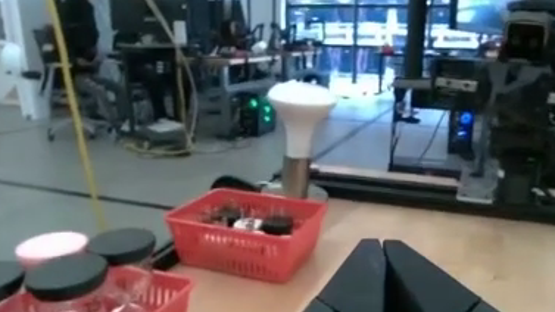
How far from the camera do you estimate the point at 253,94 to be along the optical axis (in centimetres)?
472.1

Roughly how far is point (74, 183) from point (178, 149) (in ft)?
3.61

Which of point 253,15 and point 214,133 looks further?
point 253,15

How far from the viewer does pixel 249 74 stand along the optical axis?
16.386 ft

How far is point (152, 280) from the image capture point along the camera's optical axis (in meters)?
0.40

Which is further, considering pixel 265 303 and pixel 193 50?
pixel 193 50

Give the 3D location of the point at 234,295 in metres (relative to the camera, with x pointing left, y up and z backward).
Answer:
(0.041, -0.135, -0.468)

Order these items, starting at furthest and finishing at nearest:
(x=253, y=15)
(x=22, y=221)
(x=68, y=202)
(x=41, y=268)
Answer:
(x=253, y=15)
(x=68, y=202)
(x=22, y=221)
(x=41, y=268)

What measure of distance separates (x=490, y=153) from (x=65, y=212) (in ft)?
9.44

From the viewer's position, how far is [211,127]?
4.68 m

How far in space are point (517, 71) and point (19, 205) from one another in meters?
3.29

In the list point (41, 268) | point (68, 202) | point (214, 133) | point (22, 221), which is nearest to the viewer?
point (41, 268)

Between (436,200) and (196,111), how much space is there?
406.2 centimetres

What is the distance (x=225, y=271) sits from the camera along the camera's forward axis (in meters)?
0.51

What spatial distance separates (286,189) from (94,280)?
0.40 metres

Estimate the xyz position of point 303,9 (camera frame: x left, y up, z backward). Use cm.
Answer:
(-28.9, 153.3, -506.0)

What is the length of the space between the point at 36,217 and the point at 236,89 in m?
2.18

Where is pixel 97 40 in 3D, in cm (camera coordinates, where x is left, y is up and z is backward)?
(159.9, 103.7, -454.7)

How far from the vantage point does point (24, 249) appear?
0.34 meters

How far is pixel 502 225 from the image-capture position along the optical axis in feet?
2.03

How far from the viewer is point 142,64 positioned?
4.48m

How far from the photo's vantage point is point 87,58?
4.56m

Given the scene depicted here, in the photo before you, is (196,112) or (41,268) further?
(196,112)
